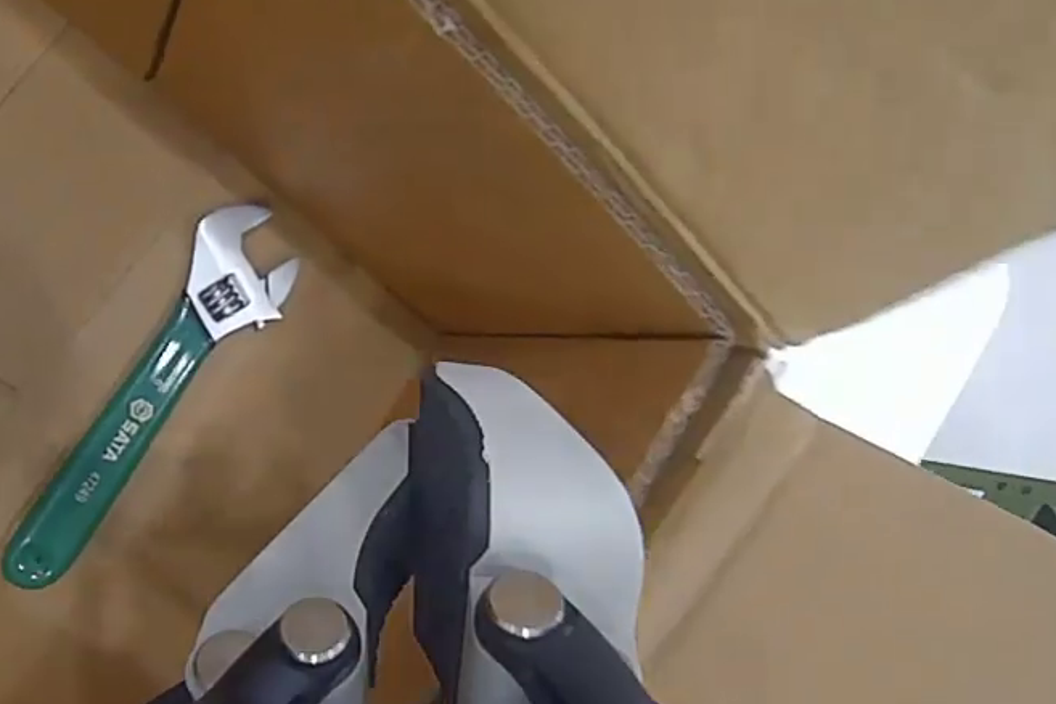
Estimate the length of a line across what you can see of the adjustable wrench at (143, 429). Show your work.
Actual size ≈ 13.4 cm
Endpoints: (50, 586), (247, 256)
Apparent size = √((247 - 50)² + (586 - 256)²) = 384 px
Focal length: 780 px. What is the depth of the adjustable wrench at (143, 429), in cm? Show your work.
Distance = focal length · actual size / apparent size = 780 · 13.4 / 384 = 27.2 cm
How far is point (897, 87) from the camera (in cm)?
12.9
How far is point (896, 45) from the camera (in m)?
0.124
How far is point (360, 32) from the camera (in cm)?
15.9
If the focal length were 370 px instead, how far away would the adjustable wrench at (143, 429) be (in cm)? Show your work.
Distance = focal length · actual size / apparent size = 370 · 13.4 / 384 = 12.9 cm
